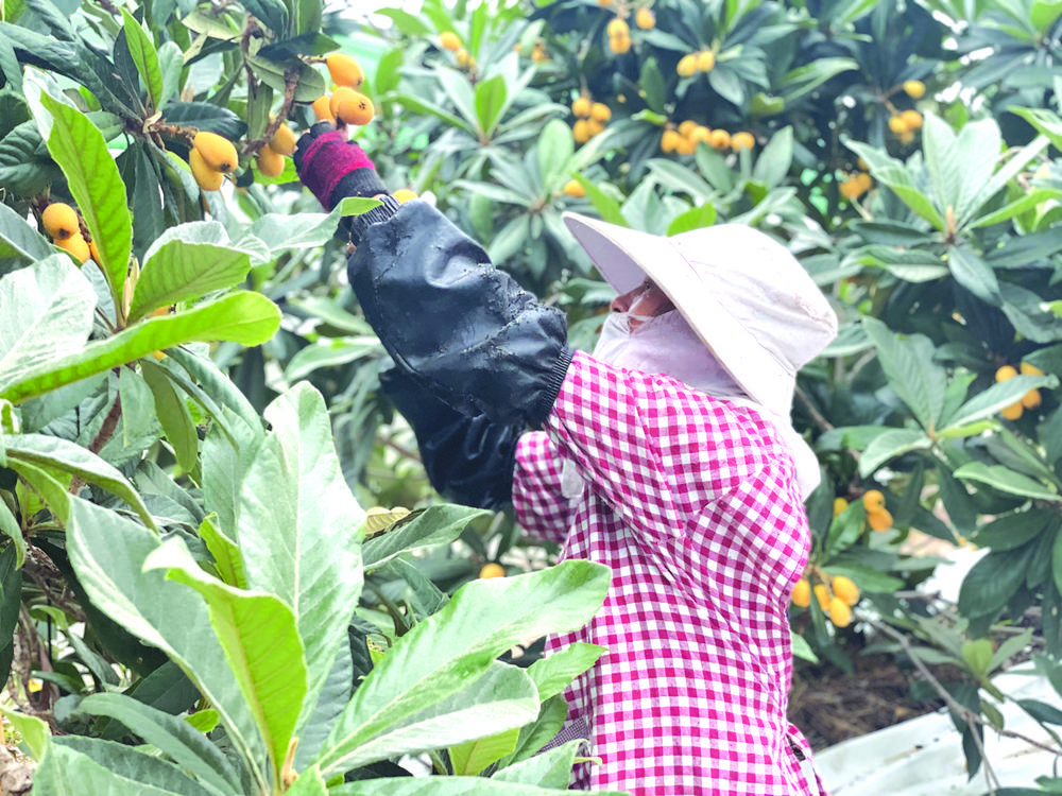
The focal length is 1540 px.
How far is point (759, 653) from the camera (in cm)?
180.6
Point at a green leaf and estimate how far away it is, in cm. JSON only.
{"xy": [303, 529], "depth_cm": 130.2}
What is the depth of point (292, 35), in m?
1.754
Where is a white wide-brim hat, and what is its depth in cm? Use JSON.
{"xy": [724, 295], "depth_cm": 190.5}
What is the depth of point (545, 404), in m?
1.760
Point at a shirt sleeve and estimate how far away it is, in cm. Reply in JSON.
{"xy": [655, 443], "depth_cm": 176.2}
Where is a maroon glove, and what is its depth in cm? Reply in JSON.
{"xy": [335, 167], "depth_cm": 183.5}
